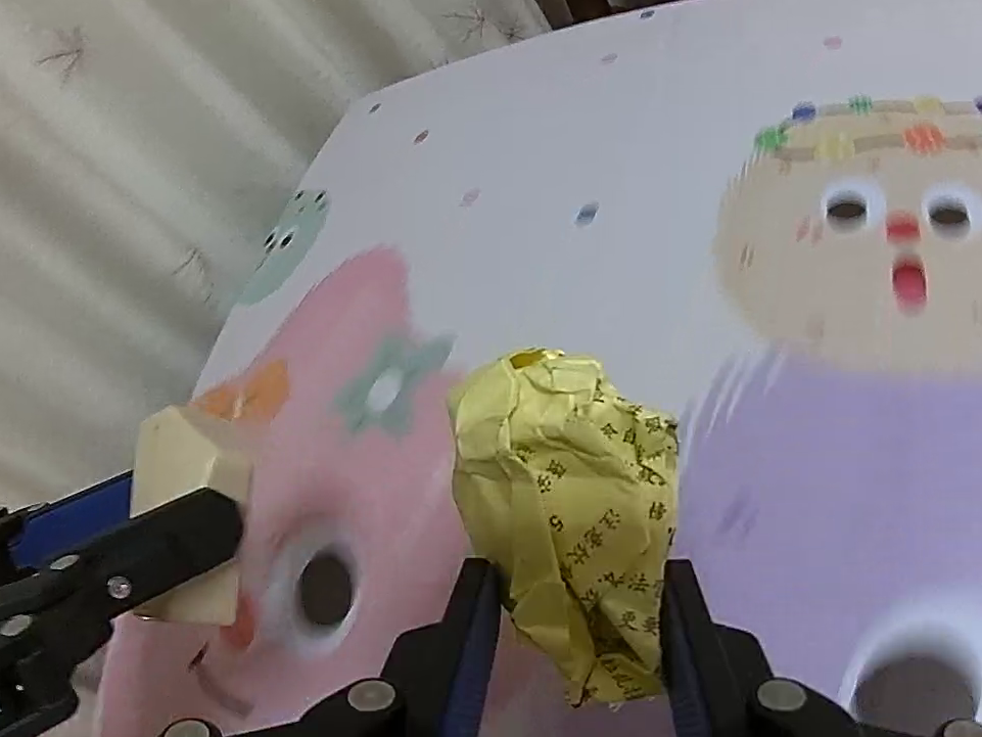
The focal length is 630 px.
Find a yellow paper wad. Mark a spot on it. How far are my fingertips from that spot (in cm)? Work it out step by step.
Where the fingertips would meet: at (585, 581), depth ≈ 12.9 cm
Yellow paper wad: at (564, 472), depth ≈ 9.9 cm
Ahead = object depth - fingertip depth = 9.9 - 12.9 = -3.0 cm
Right of the fingertips ≈ -0.3 cm
Down from the fingertips ≈ -2.6 cm
Total distance = sqrt(ahead^2 + right^2 + down^2) = sqrt((-3.0)^2 + (-0.3)^2 + (-2.6)^2) = 4.0 cm
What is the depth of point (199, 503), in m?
0.127
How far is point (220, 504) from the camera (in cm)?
13.2
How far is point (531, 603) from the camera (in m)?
0.100
